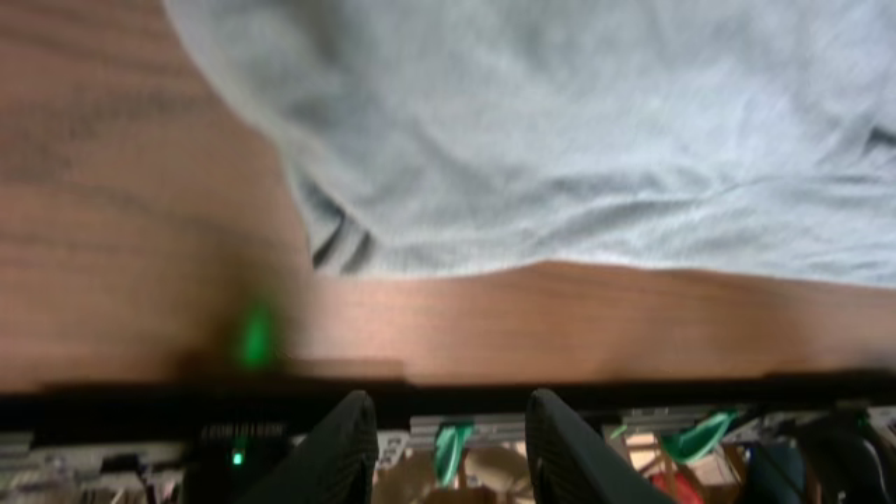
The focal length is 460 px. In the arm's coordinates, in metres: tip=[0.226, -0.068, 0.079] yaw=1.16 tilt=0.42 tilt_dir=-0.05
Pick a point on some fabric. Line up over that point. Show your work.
Fabric: at (646, 133)
Where the gripper would land: (407, 148)
Offset right in the image ~ 0.086 m
Offset up in the image ~ 0.000 m
Image right, in the arm's axes = (cos(yaw), sin(yaw)) = (cos(1.16), sin(1.16)) = (0.399, 0.917)
Image up, in the arm's axes = (-sin(yaw), cos(yaw)) = (-0.917, 0.399)
Move = offset right * image right + offset up * image up = 0.086 * (0.399, 0.917) + 0.000 * (-0.917, 0.399) = (0.034, 0.079) m
Target = tip + move = (0.226, -0.068) + (0.034, 0.079) = (0.260, 0.011) m
Length of the move = sqrt(0.034**2 + 0.079**2) = 0.086 m
Lined up to begin with (within 0.02 m)? 0.086 >= 0.02, so no
